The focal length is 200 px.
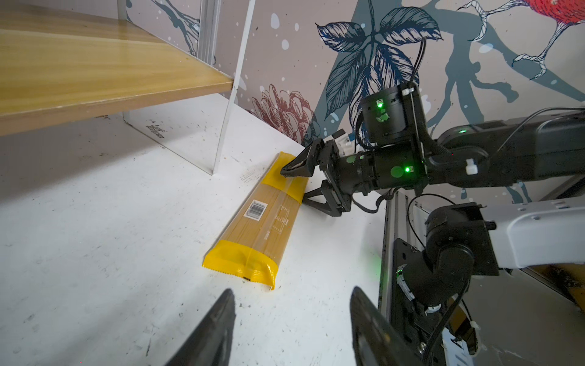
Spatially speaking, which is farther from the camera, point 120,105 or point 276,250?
point 276,250

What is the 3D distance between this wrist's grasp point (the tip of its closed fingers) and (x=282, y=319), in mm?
177

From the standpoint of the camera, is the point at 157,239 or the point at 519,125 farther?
the point at 157,239

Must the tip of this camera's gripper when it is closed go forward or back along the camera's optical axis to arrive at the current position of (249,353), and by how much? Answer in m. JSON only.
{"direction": "forward", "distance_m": 0.110}

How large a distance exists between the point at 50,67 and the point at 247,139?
364mm

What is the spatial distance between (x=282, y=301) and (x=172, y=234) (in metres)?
0.161

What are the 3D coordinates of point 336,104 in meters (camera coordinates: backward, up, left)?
(-0.587, 0.196, -0.128)

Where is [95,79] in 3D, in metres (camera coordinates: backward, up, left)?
(-0.165, 0.074, 0.157)

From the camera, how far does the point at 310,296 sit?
10.72 inches

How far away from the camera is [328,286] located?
0.964 feet

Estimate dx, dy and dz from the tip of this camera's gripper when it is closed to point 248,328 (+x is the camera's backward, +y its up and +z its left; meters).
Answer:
(-0.125, -0.099, 0.045)

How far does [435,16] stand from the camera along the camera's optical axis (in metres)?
0.428

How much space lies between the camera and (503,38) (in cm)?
40.0

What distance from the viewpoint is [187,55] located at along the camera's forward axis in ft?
0.964

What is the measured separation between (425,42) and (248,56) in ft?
1.578

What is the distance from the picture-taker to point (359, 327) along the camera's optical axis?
0.082 m

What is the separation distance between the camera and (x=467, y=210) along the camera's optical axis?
273 millimetres

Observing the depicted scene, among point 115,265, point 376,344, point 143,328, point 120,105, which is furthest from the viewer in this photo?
point 115,265

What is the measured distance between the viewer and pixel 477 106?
457mm

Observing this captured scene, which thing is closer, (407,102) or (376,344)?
(376,344)

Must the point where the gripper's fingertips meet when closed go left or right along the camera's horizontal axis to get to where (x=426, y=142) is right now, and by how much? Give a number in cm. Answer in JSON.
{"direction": "right", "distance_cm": 15.9}

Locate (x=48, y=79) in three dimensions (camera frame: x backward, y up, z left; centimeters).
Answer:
(-14.4, 6.5, 17.0)

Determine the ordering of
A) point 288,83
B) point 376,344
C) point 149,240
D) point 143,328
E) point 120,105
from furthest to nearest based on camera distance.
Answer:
point 288,83 > point 149,240 > point 143,328 > point 120,105 > point 376,344

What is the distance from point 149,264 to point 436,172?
0.338m

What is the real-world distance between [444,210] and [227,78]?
347 mm

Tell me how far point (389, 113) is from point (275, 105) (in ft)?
1.563

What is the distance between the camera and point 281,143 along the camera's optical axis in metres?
0.564
